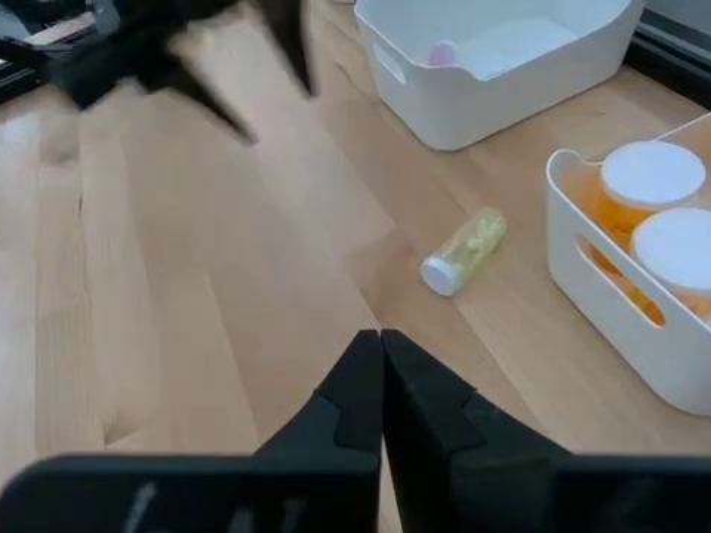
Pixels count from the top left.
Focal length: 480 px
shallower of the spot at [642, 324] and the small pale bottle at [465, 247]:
the spot at [642, 324]
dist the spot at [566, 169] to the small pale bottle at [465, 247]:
3.1 inches
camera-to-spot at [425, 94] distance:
13.5 inches
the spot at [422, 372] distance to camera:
3.2 inches
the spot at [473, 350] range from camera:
11.2 inches
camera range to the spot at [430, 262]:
11.7 inches
